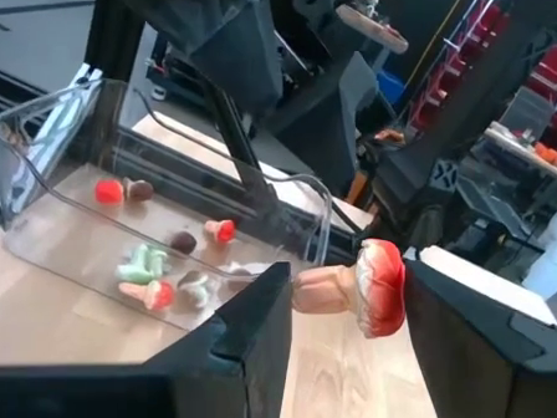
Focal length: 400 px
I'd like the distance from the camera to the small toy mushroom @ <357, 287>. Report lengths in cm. 10.9 centimeters.
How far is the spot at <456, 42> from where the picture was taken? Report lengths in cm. 366.0 centimeters.
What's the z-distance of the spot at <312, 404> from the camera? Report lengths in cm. 33.9 centimeters.
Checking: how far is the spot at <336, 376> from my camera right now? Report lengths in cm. 37.4 centimeters.
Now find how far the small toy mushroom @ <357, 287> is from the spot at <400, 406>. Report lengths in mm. 329 millimeters.
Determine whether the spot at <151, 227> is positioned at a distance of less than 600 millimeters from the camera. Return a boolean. True
